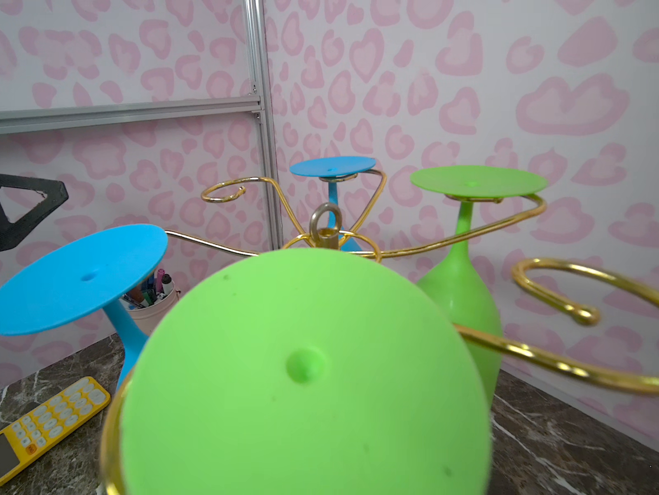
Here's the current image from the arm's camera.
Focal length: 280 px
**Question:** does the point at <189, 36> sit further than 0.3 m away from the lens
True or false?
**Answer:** True.

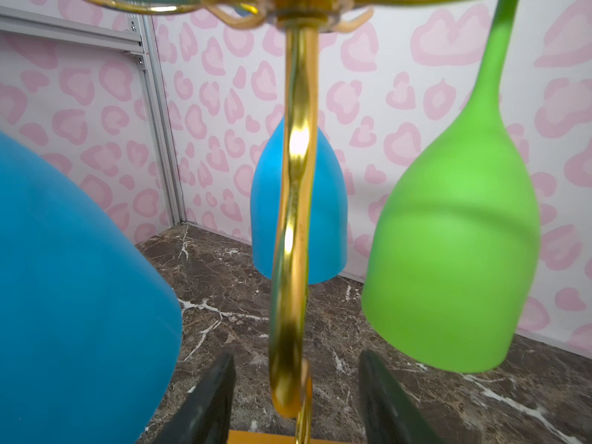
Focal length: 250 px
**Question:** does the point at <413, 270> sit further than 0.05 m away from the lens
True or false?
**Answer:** True.

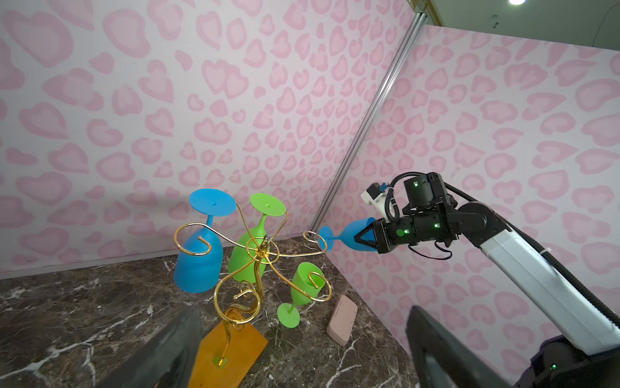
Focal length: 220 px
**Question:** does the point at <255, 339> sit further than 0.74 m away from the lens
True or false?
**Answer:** False.

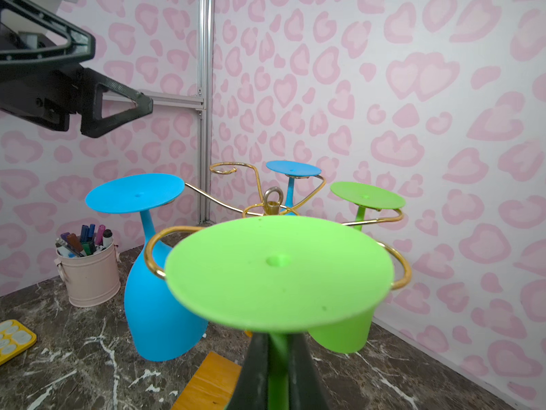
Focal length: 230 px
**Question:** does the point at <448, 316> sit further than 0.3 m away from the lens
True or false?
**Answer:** True.

